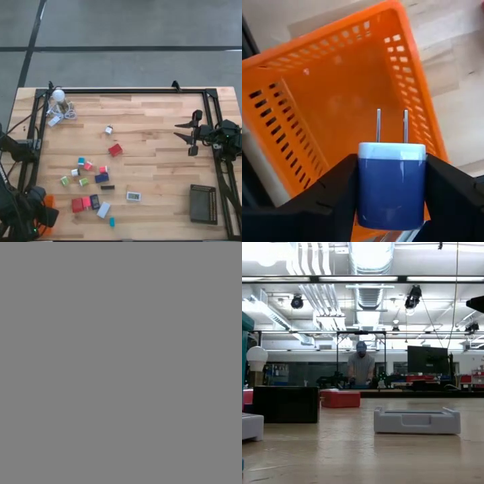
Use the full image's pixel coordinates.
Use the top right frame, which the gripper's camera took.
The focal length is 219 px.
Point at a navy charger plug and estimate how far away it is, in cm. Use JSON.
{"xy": [390, 183], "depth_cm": 8.1}
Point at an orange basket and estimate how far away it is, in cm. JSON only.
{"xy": [302, 121], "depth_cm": 18.8}
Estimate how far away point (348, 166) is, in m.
0.09
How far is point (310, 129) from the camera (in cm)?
19.2
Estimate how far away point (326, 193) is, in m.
0.07
